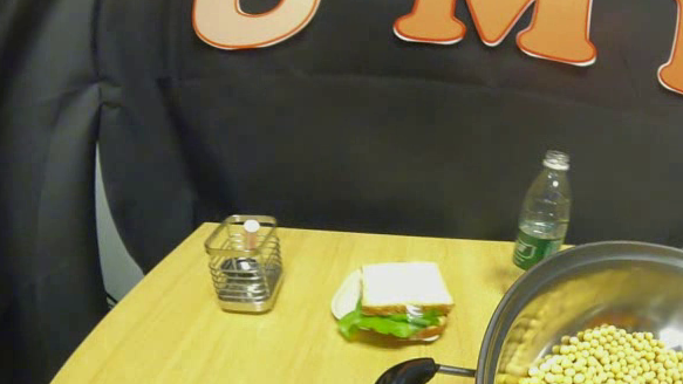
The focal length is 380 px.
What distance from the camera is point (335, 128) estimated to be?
66.3 cm

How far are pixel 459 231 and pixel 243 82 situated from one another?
52.9 centimetres

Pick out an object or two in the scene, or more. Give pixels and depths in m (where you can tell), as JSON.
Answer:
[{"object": "glass jar", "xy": [245, 261]}, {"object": "sandwich", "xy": [397, 300], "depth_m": 0.403}]

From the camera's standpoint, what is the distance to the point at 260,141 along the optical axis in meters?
0.708

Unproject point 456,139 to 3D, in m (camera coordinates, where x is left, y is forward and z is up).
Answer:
(-0.192, 0.617, 0.105)

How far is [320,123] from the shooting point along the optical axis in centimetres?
66.8

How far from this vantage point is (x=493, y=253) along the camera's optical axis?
22.25 inches

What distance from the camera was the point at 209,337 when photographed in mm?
403

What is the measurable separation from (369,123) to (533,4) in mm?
374

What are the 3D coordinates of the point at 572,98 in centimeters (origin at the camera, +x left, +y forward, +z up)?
(-38.0, 53.8, 19.8)

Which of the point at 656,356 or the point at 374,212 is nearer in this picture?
the point at 656,356

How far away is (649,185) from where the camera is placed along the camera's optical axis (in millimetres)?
540

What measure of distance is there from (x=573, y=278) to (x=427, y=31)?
533 millimetres

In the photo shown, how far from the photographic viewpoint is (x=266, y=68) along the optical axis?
2.166ft

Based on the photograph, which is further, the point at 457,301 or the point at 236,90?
the point at 236,90

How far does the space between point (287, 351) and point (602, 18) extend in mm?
755

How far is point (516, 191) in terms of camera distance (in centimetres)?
62.0

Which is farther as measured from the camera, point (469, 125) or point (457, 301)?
point (469, 125)
